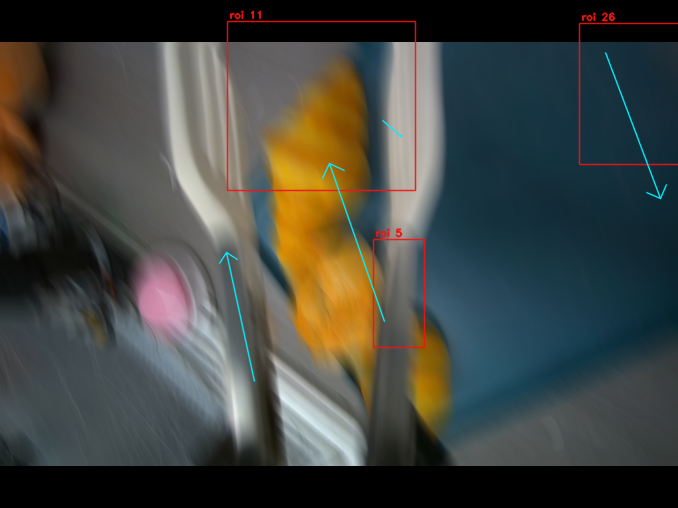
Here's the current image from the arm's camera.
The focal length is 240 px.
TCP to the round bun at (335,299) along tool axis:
8 cm.
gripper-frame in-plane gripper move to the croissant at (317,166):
Left: 0 cm / up: 7 cm.
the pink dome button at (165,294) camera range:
25 cm.
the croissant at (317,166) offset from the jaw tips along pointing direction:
11 cm.
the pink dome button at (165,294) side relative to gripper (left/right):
Left.
